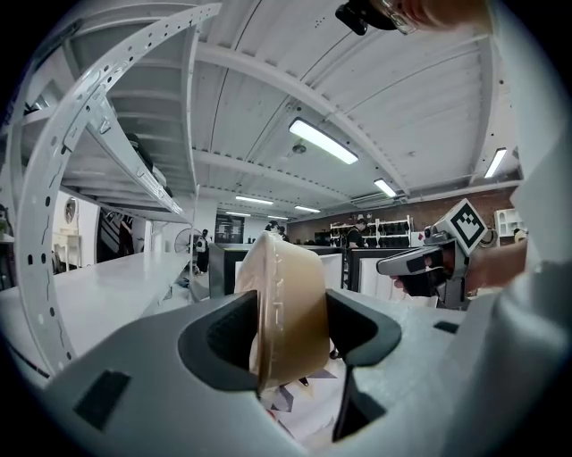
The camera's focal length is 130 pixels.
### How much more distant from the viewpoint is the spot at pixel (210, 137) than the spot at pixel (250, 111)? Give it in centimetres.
Around 42 centimetres deeper.

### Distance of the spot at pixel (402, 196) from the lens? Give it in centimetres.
337 centimetres or so.

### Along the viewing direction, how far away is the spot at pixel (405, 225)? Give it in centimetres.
Roughly 329 centimetres from the viewpoint.

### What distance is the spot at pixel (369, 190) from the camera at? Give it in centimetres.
Roughly 385 centimetres.

